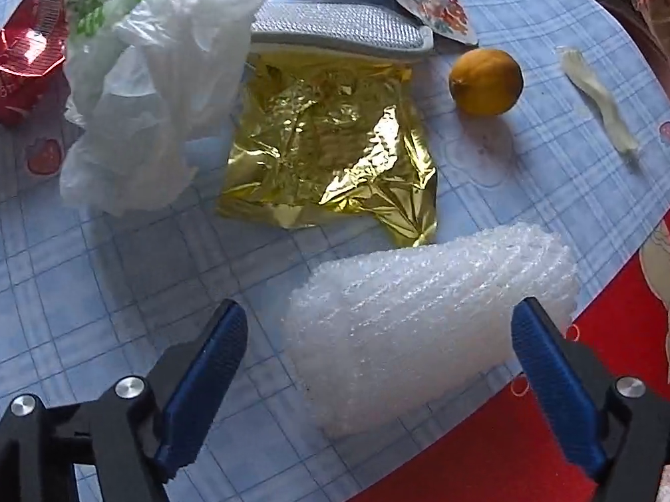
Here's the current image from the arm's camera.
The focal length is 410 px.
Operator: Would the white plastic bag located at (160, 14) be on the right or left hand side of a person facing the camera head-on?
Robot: Right
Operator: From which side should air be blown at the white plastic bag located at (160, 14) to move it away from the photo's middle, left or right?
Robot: Right
